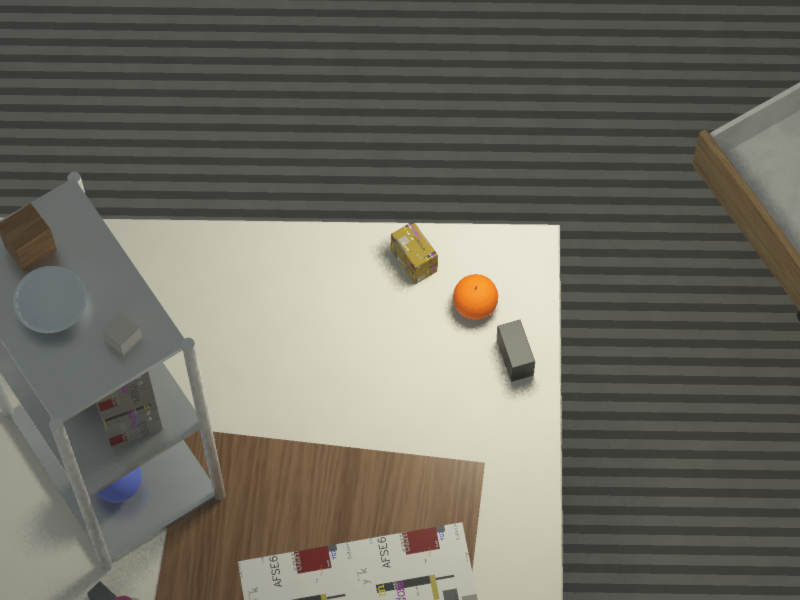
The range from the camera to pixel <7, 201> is 4.59 meters.
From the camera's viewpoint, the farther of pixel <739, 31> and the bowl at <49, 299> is pixel <739, 31>.
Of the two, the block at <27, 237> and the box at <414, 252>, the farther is the box.
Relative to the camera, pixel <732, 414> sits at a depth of 4.42 meters.
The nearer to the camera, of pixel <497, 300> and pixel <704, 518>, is pixel <497, 300>.
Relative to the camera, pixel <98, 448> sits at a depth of 3.12 meters.
